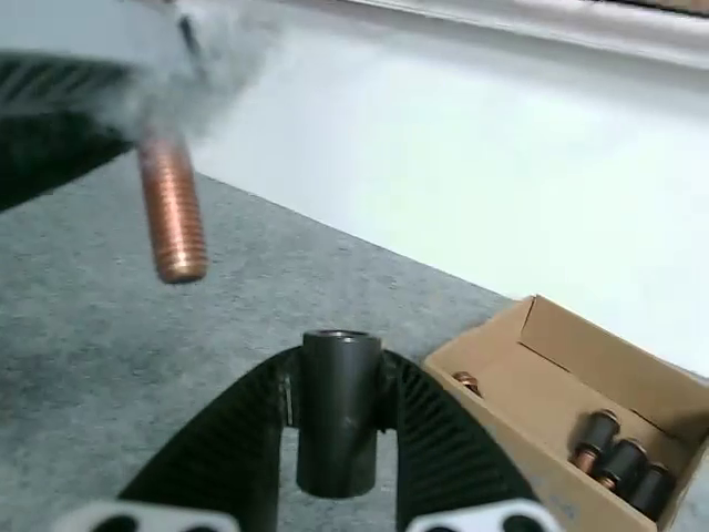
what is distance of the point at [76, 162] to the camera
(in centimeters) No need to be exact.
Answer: Close to 11 cm.
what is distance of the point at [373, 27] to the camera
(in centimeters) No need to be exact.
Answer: Close to 49 cm.
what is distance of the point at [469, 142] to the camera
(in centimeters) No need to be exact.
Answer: Close to 48 cm.
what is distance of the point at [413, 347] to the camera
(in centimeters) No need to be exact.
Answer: Close to 41 cm.
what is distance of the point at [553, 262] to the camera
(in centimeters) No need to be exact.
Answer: Close to 48 cm.
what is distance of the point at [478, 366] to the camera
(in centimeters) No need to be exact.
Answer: Close to 39 cm.
